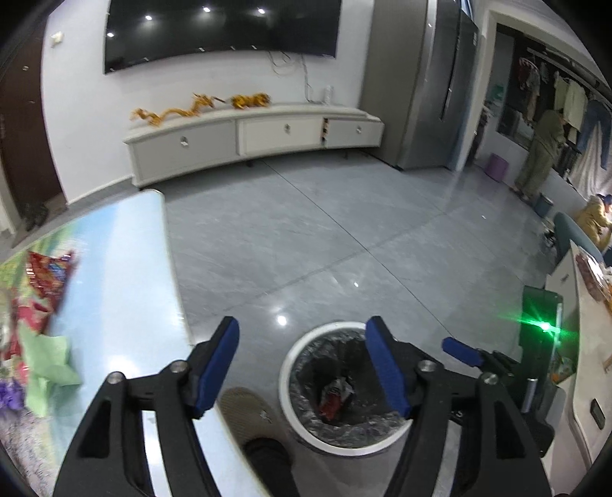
The z-distance from the camera to the white trash bin near column 285, row 377 is 336 mm.
From the lens, pixel column 455, row 336 is about 694 mm away.
In this image, the depth of the red wrapper near column 332, row 405 is roughly 449 mm.
The tabletop near column 126, row 291 has a depth from the camera of 197 mm.
The depth of pixel column 408, row 171 is 1782 mm.
The difference in camera distance, pixel column 358, row 98 minus pixel column 252, row 177, is 348 mm.
Of the two, pixel column 326, row 267 and pixel column 170, row 212, the one nearest the camera is pixel column 326, row 267.
